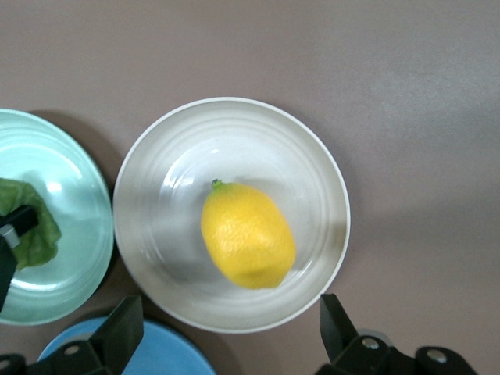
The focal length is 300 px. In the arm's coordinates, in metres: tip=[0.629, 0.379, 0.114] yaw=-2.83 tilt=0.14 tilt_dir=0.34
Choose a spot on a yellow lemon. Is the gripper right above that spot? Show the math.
Yellow lemon: at (248, 234)
Going straight down, the gripper lands at: (245, 266)
Error right in the image: about 0.003 m
Error up in the image: about 0.022 m
Image right, in the arm's axes = (cos(yaw), sin(yaw)) = (cos(-2.83), sin(-2.83)) = (-0.952, -0.307)
Image up, in the arm's axes = (-sin(yaw), cos(yaw)) = (0.307, -0.952)
Move = error right * image right + error up * image up = 0.003 * (-0.952, -0.307) + 0.022 * (0.307, -0.952) = (0.004, -0.022) m
Target = tip + move = (0.629, 0.379) + (0.004, -0.022) = (0.633, 0.357) m
Distance to move = sqrt(0.004^2 + (-0.022)^2) = 0.022 m
Lined up (within 0.02 m)? 0.022 >= 0.02, so no
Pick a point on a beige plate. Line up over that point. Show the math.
Beige plate: at (155, 234)
Going straight down, the gripper lands at: (245, 266)
Error right in the image: about -0.091 m
Error up in the image: about 0.005 m
Image right, in the arm's axes = (cos(yaw), sin(yaw)) = (cos(-2.83), sin(-2.83)) = (-0.952, -0.307)
Image up, in the arm's axes = (-sin(yaw), cos(yaw)) = (0.307, -0.952)
Move = error right * image right + error up * image up = -0.091 * (-0.952, -0.307) + 0.005 * (0.307, -0.952) = (0.088, 0.023) m
Target = tip + move = (0.629, 0.379) + (0.088, 0.023) = (0.717, 0.402) m
Distance to move = sqrt(0.088^2 + 0.023^2) = 0.091 m
Already lined up (within 0.02 m)? 0.091 >= 0.02, so no
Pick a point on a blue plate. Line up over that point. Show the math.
Blue plate: at (160, 355)
Going straight down, the gripper lands at: (245, 266)
Error right in the image: about -0.092 m
Error up in the image: about -0.114 m
Image right, in the arm's axes = (cos(yaw), sin(yaw)) = (cos(-2.83), sin(-2.83)) = (-0.952, -0.307)
Image up, in the arm's axes = (-sin(yaw), cos(yaw)) = (0.307, -0.952)
Move = error right * image right + error up * image up = -0.092 * (-0.952, -0.307) + (-0.114) * (0.307, -0.952) = (0.053, 0.137) m
Target = tip + move = (0.629, 0.379) + (0.053, 0.137) = (0.682, 0.516) m
Distance to move = sqrt(0.053^2 + 0.137^2) = 0.147 m
Already lined up (within 0.02 m)? 0.147 >= 0.02, so no
